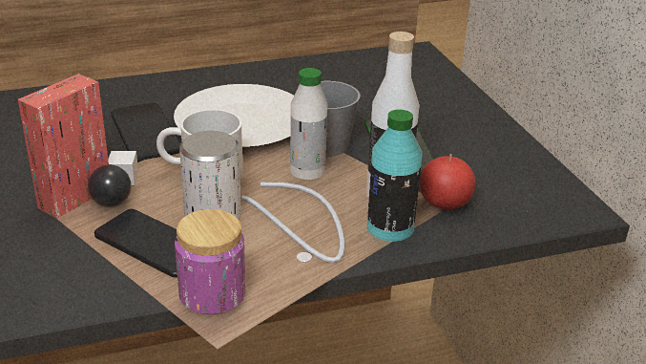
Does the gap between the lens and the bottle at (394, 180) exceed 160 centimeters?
No
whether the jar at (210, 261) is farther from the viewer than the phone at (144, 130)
No
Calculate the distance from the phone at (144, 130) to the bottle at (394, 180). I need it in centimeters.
Around 44.6 centimeters
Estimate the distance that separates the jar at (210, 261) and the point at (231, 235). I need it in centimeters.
Around 3.6 centimeters
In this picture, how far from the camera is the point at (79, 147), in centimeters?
Around 108.8 centimeters
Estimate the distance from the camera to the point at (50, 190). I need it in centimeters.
Around 107.6 centimeters
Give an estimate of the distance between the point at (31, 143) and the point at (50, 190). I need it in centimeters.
Around 6.5 centimeters
